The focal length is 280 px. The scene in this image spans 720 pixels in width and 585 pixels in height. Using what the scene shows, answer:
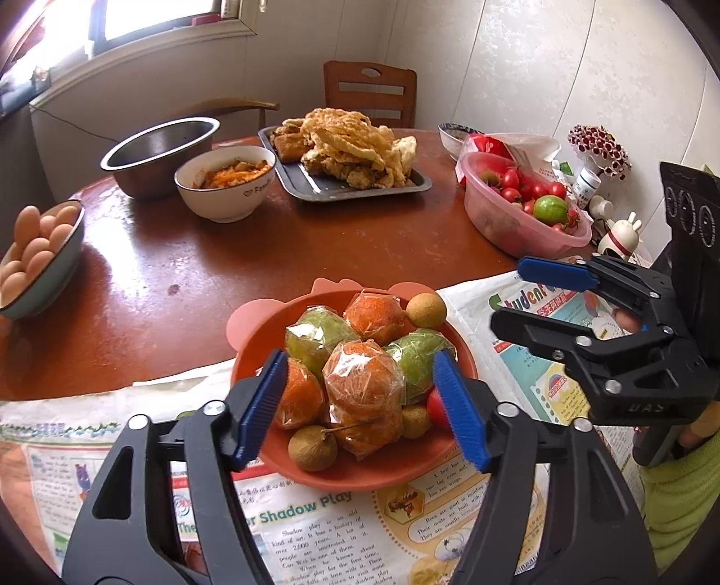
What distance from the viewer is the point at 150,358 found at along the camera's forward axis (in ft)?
0.537

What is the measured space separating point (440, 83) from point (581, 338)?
1132mm

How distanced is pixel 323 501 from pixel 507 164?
1.576 feet

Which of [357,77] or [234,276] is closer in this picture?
[234,276]

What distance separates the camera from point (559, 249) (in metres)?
0.267

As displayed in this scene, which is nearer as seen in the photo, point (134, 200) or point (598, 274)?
point (598, 274)

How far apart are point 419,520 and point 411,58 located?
1360 millimetres

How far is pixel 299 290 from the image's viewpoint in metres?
0.232

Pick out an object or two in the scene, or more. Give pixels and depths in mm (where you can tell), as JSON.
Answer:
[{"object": "figurine", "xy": [623, 233]}, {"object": "white Family bowl", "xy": [224, 197], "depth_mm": 228}, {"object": "steel bowl", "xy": [152, 157]}, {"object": "round wooden table", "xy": [224, 288], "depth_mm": 219}, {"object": "orange bear-eared bowl", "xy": [360, 470], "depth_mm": 134}]

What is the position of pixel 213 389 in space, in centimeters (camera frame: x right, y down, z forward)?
(-9.7, 6.7, 15.7)

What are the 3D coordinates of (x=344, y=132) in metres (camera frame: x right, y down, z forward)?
(-0.020, -0.199, 0.315)

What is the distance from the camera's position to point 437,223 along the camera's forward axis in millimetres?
328

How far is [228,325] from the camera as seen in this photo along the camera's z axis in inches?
6.60

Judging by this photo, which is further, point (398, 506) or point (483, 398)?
point (398, 506)

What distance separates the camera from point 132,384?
0.478 ft

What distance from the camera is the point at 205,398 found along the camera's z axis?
0.497 ft

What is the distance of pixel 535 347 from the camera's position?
106 mm

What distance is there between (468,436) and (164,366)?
201 millimetres
